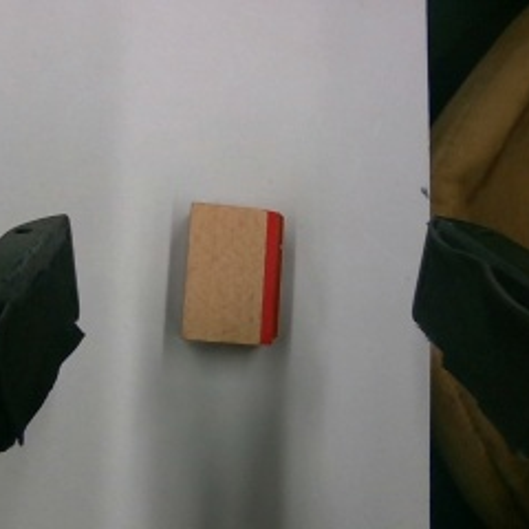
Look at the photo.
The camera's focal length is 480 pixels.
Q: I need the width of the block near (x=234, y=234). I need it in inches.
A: 0.9 inches
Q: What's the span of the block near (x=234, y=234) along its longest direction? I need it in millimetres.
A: 35 millimetres
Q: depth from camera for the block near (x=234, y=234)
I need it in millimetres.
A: 123 millimetres
